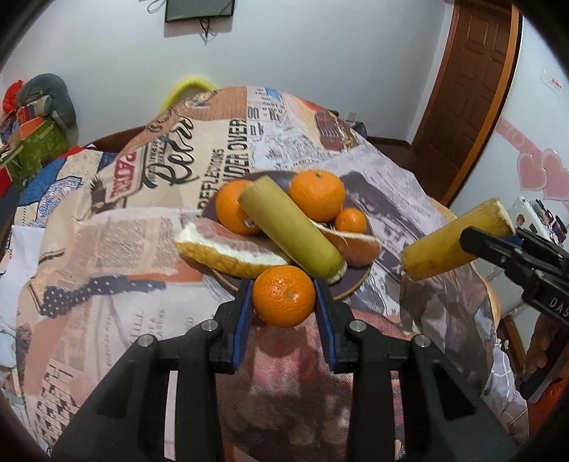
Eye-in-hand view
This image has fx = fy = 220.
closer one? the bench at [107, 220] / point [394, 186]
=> the bench at [107, 220]
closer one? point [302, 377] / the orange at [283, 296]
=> the orange at [283, 296]
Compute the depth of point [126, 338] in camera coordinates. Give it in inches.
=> 5.0 inches
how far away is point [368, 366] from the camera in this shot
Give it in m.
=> 0.056 meters
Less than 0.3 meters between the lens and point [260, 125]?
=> no
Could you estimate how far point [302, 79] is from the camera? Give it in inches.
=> 50.8 inches
